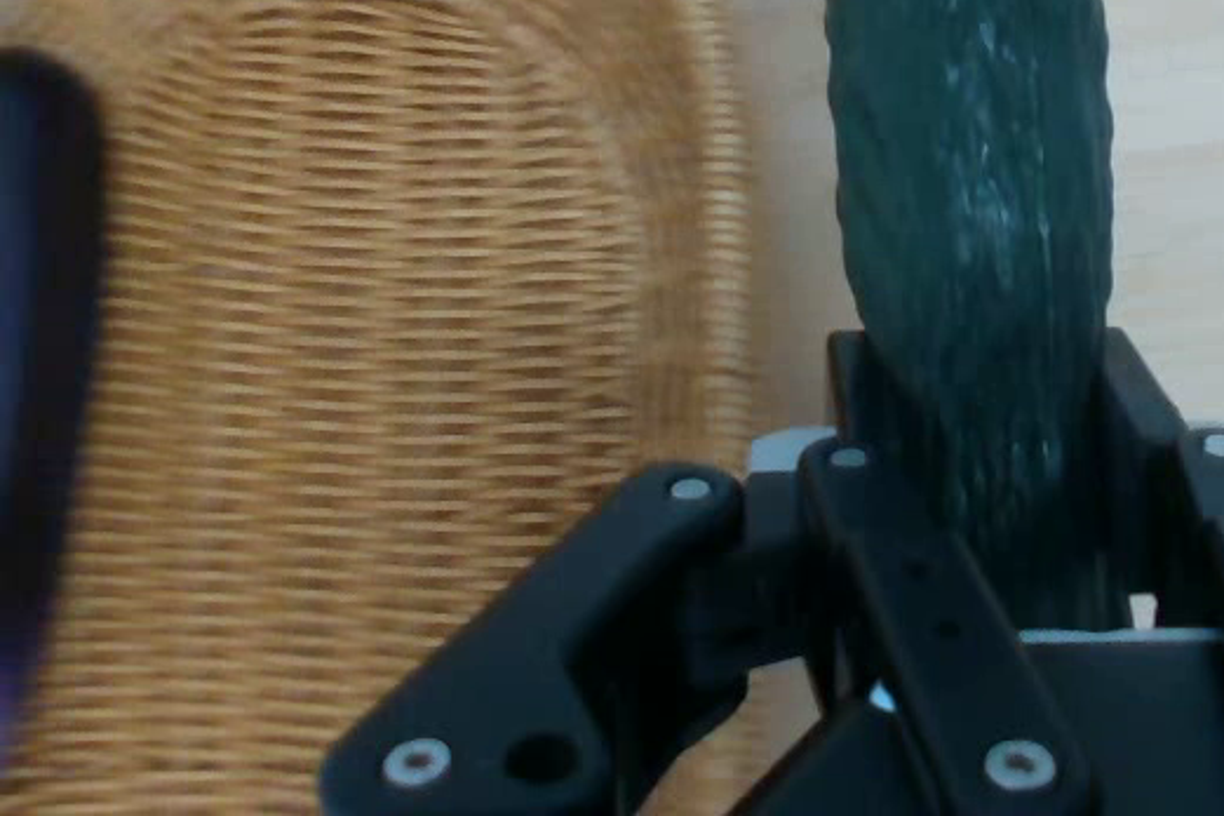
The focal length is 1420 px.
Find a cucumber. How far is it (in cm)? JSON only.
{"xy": [969, 109], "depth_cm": 17.3}
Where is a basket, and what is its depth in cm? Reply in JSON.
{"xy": [402, 299], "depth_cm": 34.5}
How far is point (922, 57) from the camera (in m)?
0.175
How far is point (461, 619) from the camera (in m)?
0.327
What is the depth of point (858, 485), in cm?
14.0
